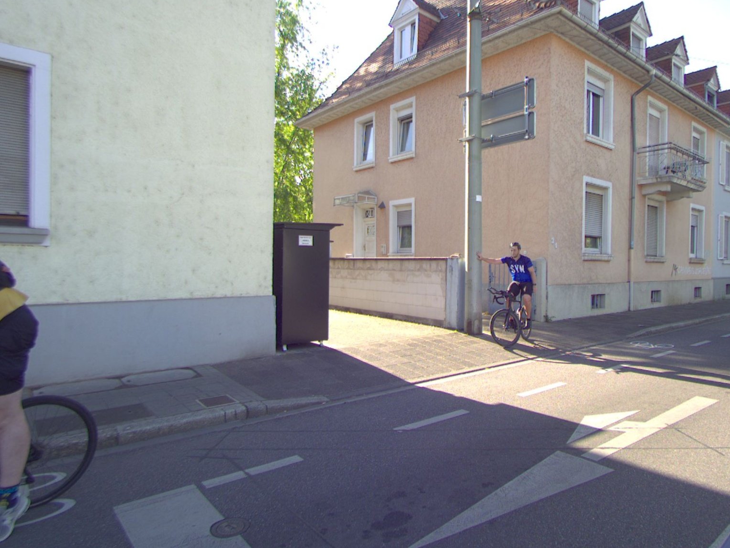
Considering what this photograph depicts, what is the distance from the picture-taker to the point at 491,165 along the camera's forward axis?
13.3m

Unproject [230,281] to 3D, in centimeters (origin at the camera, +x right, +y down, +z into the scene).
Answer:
(-192, 10, 694)

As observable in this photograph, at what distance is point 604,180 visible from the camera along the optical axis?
44.2 feet

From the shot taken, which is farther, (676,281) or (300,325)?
(676,281)

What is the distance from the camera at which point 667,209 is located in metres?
16.3

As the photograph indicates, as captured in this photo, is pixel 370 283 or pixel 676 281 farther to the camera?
pixel 676 281

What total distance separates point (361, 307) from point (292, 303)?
513cm

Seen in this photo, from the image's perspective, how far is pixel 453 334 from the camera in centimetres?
914

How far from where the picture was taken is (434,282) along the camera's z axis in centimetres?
1037

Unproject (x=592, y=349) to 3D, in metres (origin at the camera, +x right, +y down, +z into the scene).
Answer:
(4.17, 1.33, 8.52)

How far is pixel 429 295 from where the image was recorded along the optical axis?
34.5 feet

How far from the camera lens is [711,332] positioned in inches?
418

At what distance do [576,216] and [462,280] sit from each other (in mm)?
4901

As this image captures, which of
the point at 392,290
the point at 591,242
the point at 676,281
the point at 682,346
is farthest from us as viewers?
the point at 676,281

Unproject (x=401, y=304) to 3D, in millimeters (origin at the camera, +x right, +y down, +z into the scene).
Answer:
(881, 709, 11250)

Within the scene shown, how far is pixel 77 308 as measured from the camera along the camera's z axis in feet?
18.9

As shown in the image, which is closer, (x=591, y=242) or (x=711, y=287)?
(x=591, y=242)

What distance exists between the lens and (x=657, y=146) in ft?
47.2

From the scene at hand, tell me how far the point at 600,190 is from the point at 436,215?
193 inches

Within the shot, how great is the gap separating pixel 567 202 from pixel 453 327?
5150 millimetres

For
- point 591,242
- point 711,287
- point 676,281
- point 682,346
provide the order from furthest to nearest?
point 711,287 → point 676,281 → point 591,242 → point 682,346

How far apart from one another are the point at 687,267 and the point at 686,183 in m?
3.77

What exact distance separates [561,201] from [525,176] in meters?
1.14
